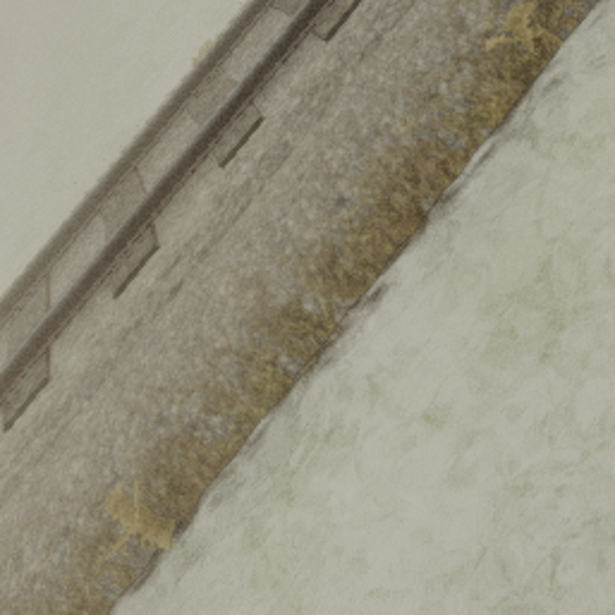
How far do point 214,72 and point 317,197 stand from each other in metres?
3.24

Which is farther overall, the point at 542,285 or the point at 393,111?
the point at 393,111

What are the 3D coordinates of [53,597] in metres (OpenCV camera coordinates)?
(-1.64, 1.87, 6.32)

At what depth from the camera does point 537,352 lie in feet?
16.0

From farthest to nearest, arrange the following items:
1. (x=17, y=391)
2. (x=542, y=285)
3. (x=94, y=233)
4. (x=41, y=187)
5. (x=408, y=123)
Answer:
(x=41, y=187)
(x=94, y=233)
(x=17, y=391)
(x=408, y=123)
(x=542, y=285)

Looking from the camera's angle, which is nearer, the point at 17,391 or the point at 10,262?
the point at 17,391

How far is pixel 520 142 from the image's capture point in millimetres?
5264

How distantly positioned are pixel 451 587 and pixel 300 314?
79.4 inches

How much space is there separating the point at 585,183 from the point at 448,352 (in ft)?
5.08

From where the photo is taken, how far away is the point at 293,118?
251 inches

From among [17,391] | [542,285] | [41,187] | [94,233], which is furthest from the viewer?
[41,187]

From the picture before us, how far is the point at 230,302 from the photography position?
597 cm

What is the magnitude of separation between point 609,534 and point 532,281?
5.75ft

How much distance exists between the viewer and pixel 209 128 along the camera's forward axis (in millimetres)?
7035

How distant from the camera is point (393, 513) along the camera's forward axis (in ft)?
17.5

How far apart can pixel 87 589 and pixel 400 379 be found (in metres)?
2.57

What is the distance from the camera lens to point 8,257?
55.1 ft

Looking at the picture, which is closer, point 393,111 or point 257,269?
point 393,111

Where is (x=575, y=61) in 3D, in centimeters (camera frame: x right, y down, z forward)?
(193, -177, 511)

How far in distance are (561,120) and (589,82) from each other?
1.18 ft

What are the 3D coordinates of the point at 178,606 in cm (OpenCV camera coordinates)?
(-81, 198, 624)

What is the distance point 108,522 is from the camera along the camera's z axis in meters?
6.18

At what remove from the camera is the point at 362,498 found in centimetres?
562
